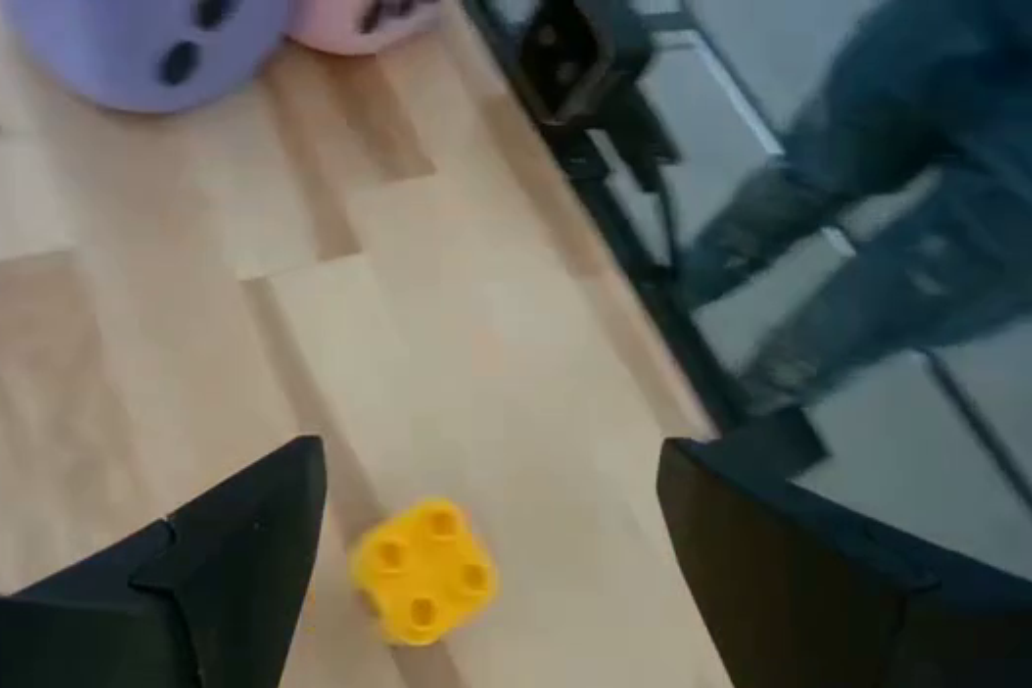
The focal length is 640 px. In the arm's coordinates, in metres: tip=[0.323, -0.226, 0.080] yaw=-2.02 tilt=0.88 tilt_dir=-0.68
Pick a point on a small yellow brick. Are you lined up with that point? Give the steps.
Small yellow brick: at (423, 569)
Spot straight below the gripper: (419, 549)
Gap right in the picture ≈ 0.002 m
Gap up in the picture ≈ -0.005 m
Picture right, in the arm's axes = (cos(yaw), sin(yaw)) = (cos(-2.02), sin(-2.02)) = (-0.434, -0.901)
Picture up, in the arm's axes = (-sin(yaw), cos(yaw)) = (0.901, -0.434)
Move = gap right × picture right + gap up × picture up = 0.002 × (-0.434, -0.901) + (-0.005) × (0.901, -0.434) = (-0.005, 0.000) m
Goal = tip + move = (0.323, -0.226) + (-0.005, 0.000) = (0.318, -0.226) m
Length of the move = √((-0.005)² + 0.000²) = 0.005 m
Lined up (within 0.02 m)? 0.005 < 0.02, so yes
